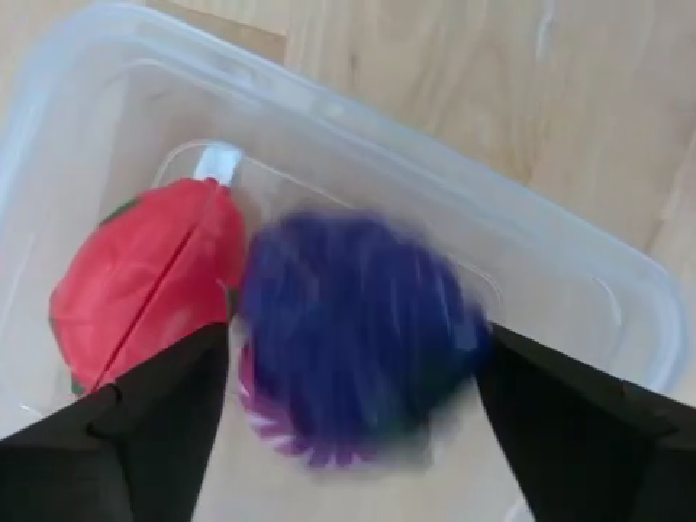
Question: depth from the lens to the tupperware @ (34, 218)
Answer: About 15.7 cm.

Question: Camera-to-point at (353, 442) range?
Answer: About 8.9 cm.

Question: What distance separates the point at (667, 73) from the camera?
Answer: About 16.3 cm.

